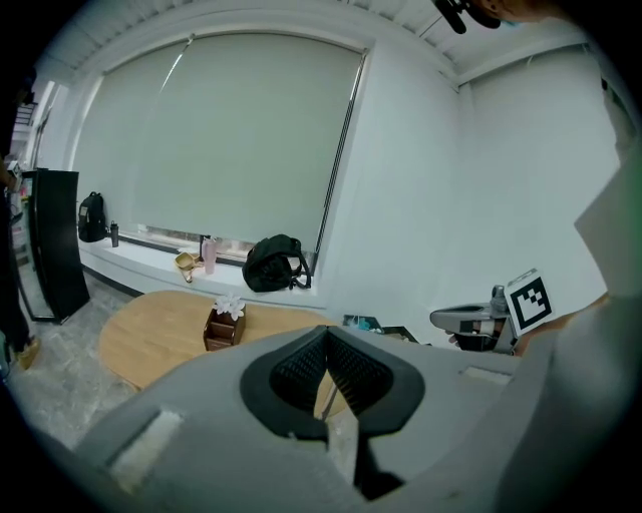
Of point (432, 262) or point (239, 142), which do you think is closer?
point (239, 142)

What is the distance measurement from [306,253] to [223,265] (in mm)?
692

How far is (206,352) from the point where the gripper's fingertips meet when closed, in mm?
534

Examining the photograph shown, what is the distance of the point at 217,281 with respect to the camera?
2.899 feet

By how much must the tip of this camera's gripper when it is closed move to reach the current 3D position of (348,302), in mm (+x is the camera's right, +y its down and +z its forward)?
(184, 308, 983)

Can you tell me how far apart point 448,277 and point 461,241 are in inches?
12.97

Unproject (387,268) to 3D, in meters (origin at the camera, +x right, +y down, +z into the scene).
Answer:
(0.483, 0.107, 1.078)

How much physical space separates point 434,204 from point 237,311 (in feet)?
4.70

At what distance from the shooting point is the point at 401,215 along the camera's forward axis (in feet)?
3.25

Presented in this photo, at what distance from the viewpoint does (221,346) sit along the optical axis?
1.242 ft

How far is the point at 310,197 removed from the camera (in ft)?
3.51

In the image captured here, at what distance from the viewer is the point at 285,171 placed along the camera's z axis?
981 millimetres

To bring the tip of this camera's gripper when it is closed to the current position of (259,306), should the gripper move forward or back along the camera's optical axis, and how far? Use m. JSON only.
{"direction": "forward", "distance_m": 0.577}

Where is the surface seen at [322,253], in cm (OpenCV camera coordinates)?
(-0.2, 0.2, 108.4)

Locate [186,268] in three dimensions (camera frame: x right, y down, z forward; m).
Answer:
(-0.960, 0.101, 0.855)

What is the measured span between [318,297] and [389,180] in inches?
36.72

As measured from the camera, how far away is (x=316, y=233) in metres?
1.16

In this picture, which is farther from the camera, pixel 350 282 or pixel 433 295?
pixel 433 295

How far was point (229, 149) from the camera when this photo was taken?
33.45 inches

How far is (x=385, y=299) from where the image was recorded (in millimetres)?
1158

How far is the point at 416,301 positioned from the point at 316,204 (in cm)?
123.3

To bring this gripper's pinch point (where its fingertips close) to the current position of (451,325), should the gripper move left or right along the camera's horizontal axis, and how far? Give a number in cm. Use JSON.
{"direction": "right", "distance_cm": 19.2}

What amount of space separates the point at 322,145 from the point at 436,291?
1.60 meters

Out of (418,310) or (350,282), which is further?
(418,310)

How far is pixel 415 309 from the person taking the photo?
1.28m
